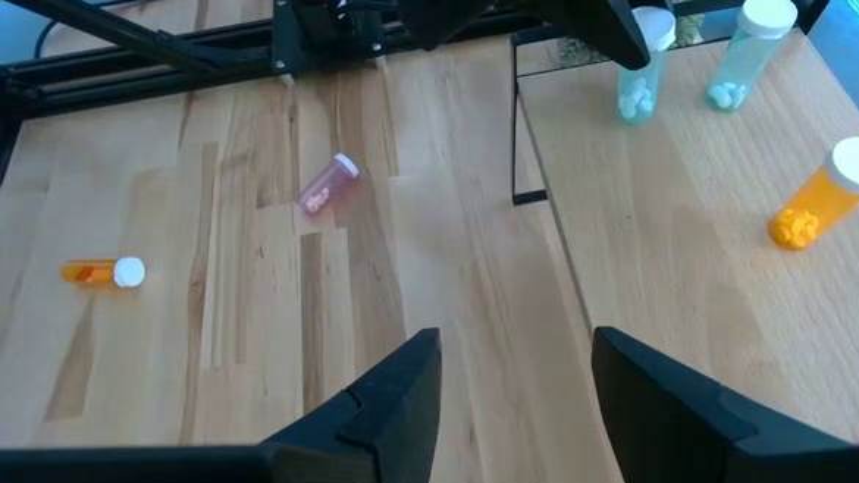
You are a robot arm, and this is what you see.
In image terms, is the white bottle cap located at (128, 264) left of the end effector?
yes
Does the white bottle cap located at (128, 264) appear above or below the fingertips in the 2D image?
above
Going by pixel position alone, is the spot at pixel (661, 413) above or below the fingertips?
below
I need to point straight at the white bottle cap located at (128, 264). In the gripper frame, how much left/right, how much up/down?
12.7 in to the left, 3.6 in down
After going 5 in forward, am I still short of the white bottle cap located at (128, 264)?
yes
